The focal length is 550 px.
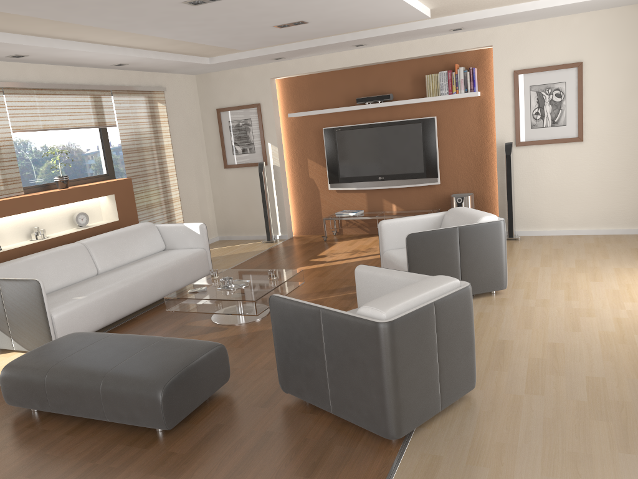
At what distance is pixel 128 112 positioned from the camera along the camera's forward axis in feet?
22.6

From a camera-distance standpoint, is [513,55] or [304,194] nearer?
[513,55]

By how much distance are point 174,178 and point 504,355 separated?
5.45 meters

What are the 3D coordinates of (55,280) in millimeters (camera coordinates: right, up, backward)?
(-2402, -377, -5029)

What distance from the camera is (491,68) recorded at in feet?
22.4

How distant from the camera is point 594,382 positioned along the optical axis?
10.4ft

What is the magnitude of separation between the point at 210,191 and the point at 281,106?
67.2 inches

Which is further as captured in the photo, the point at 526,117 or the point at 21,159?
the point at 526,117

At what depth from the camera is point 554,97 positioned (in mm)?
6401

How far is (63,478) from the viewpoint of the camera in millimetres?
2763

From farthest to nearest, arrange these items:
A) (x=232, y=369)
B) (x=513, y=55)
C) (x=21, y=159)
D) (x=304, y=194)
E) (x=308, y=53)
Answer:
1. (x=304, y=194)
2. (x=308, y=53)
3. (x=513, y=55)
4. (x=21, y=159)
5. (x=232, y=369)

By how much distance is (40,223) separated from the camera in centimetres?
592

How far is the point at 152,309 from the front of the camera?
541 centimetres

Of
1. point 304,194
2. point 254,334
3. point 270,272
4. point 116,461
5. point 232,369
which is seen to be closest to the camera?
point 116,461

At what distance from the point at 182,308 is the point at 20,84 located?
2.89m

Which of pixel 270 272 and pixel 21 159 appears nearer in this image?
pixel 270 272

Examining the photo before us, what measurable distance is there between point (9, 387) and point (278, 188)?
5126 millimetres

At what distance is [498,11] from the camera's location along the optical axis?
571 centimetres

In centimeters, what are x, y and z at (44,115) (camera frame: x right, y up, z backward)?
(-287, 129, -578)

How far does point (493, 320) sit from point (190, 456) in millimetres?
2474

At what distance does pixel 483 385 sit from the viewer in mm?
3256

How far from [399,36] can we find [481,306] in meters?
3.51

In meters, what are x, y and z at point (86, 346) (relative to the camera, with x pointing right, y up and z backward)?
(-1.50, -0.69, -3.57)
